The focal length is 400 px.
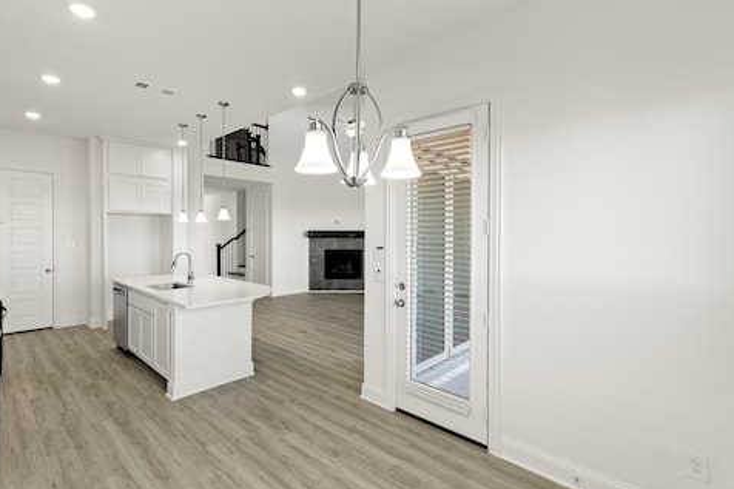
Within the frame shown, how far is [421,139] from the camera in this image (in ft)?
10.0

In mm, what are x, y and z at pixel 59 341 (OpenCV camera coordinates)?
(-4064, 1280, 5096)

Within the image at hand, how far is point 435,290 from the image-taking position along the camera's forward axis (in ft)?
9.88

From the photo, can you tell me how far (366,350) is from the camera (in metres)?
3.47

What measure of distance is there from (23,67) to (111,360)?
3.06 meters

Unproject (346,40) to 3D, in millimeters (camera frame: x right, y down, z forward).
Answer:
(-163, -1518, 2942)

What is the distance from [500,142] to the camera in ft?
8.53

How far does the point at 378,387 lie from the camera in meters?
3.38

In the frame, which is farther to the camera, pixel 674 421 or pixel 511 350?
pixel 511 350

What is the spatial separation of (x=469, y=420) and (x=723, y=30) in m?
2.57

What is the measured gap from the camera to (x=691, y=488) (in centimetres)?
196

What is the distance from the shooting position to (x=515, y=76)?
8.34 feet

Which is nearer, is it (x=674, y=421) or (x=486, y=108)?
(x=674, y=421)

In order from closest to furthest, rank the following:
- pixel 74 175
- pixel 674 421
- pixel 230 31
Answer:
pixel 674 421 → pixel 230 31 → pixel 74 175

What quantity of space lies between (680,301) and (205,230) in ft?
31.2

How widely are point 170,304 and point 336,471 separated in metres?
2.10

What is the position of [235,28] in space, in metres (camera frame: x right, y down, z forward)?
(-0.94, -1.53, 2.78)

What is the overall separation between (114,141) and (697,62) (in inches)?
261

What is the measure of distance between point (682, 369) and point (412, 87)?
8.06ft

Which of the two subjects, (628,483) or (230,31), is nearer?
(628,483)

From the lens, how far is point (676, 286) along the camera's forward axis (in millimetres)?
1999

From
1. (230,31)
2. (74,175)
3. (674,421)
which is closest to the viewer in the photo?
(674,421)

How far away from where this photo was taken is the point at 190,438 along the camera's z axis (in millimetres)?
2787
